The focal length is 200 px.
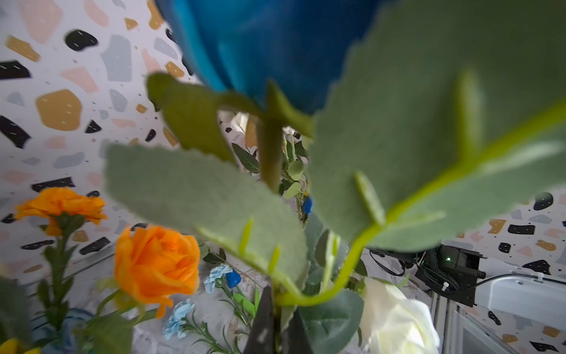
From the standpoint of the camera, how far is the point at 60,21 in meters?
0.274

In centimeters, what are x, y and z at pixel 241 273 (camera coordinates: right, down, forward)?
(-10.4, 22.8, 53.8)

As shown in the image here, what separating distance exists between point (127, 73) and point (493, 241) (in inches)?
36.89

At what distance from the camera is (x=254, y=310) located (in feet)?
1.553

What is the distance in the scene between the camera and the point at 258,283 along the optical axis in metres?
0.533

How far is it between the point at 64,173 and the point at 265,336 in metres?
0.495

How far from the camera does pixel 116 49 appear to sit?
13.03 inches

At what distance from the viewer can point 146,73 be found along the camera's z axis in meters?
0.382

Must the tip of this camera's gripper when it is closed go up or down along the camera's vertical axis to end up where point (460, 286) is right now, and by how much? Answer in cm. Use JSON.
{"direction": "down", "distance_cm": 10.3}

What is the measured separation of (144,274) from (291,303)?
0.129 metres

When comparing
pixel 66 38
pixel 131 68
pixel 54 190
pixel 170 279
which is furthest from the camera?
pixel 131 68

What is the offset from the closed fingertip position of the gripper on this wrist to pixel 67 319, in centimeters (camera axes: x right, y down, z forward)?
(-21.8, 7.8, 10.6)

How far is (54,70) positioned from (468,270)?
27.30 inches

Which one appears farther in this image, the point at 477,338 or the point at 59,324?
the point at 477,338

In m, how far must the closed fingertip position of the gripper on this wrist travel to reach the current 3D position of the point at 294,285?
0.025

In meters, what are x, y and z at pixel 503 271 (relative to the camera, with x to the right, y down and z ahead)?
(0.337, 0.123, 0.297)

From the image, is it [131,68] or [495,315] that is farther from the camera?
[495,315]

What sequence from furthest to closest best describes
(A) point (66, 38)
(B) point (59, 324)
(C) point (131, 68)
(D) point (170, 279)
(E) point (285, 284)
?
(C) point (131, 68) → (A) point (66, 38) → (B) point (59, 324) → (D) point (170, 279) → (E) point (285, 284)

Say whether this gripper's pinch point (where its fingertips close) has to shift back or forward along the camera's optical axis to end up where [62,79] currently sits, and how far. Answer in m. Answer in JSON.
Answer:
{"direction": "forward", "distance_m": 0.207}

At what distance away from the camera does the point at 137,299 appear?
0.152m

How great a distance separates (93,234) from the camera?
0.464 m

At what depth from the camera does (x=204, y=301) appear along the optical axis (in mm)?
471

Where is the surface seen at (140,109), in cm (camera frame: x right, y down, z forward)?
(-28.5, -14.2, 40.5)

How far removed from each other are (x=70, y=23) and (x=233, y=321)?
57.3cm

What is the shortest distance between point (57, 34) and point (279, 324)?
0.446 metres

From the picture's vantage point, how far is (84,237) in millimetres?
452

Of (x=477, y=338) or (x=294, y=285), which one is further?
(x=477, y=338)
